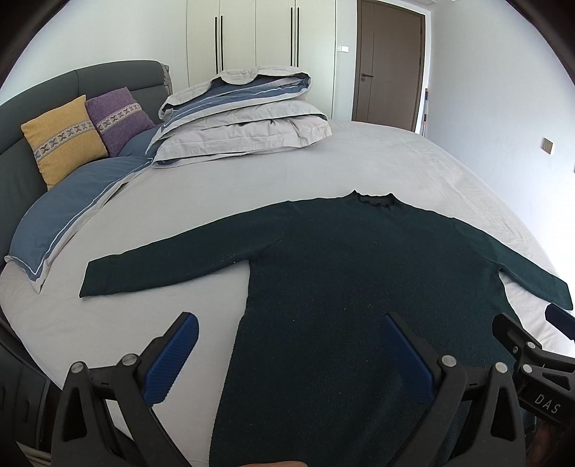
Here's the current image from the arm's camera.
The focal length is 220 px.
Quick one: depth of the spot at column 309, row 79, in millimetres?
654 mm
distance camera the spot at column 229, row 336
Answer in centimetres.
25.5 cm
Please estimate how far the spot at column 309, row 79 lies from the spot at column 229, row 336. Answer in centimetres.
85.8 cm
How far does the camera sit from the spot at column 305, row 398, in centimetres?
18.6 cm
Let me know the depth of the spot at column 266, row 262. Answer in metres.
0.345 m
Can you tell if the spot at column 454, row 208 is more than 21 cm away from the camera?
yes
